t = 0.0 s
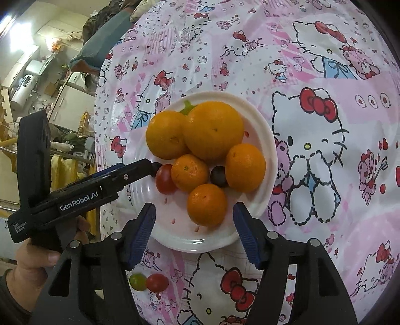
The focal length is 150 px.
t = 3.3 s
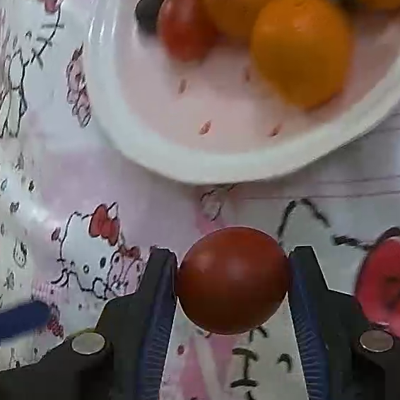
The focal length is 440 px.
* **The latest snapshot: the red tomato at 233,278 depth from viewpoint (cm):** 11
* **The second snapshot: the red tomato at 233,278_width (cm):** 3
